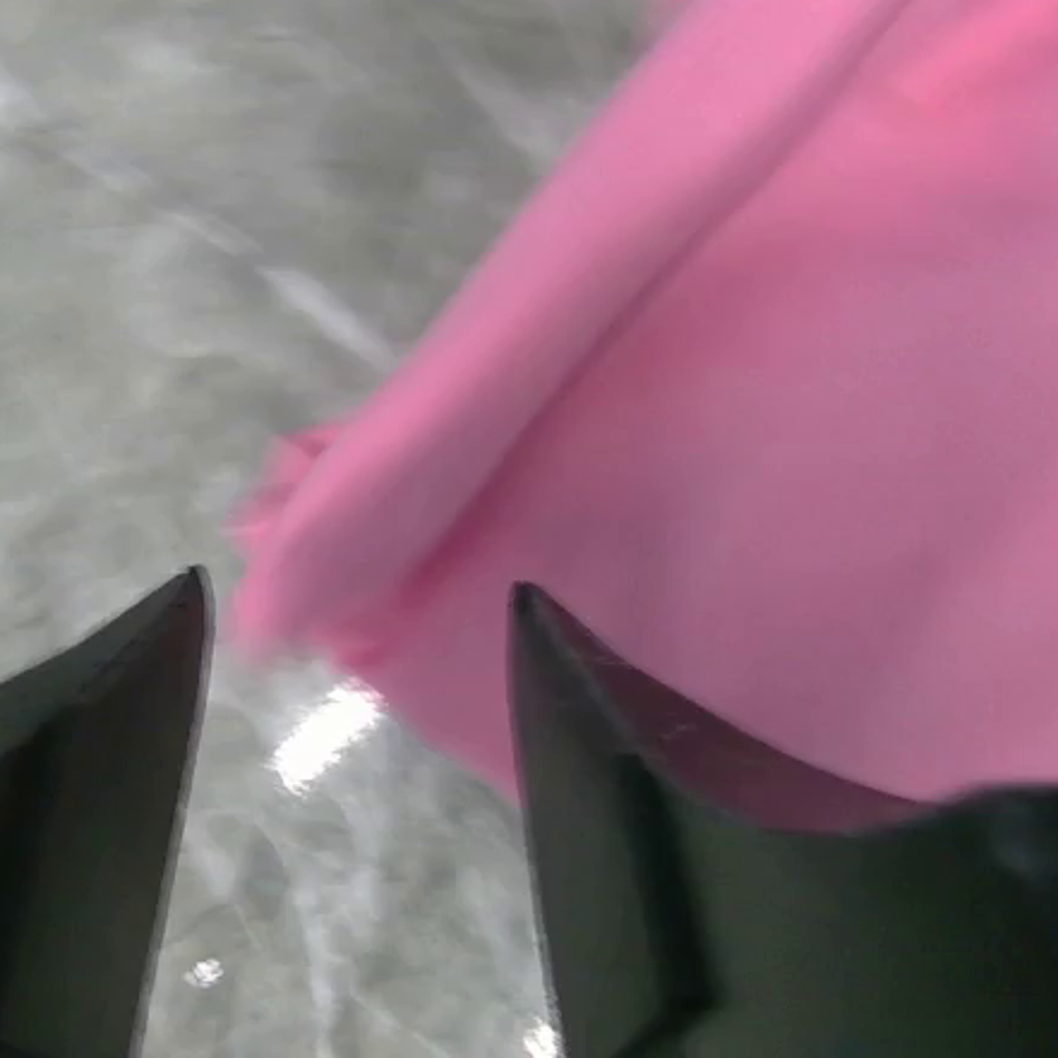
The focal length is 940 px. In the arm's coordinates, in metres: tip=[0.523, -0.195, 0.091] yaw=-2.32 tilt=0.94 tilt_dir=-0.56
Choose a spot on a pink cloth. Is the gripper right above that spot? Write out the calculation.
Pink cloth: at (795, 387)
Spot straight below the gripper: (432, 579)
Offset right in the picture ≈ 0.073 m
Offset up in the picture ≈ 0.039 m
Picture right, in the arm's axes = (cos(yaw), sin(yaw)) = (cos(-2.32), sin(-2.32)) = (-0.681, -0.732)
Picture up, in the arm's axes = (-sin(yaw), cos(yaw)) = (0.732, -0.681)
Move = offset right × picture right + offset up × picture up = 0.073 × (-0.681, -0.732) + 0.039 × (0.732, -0.681) = (-0.021, -0.080) m
Goal = tip + move = (0.523, -0.195) + (-0.021, -0.080) = (0.502, -0.275) m
Length of the move = √((-0.021)² + (-0.080)²) = 0.083 m
Lined up (within 0.02 m)? 0.083 ≥ 0.02, so no
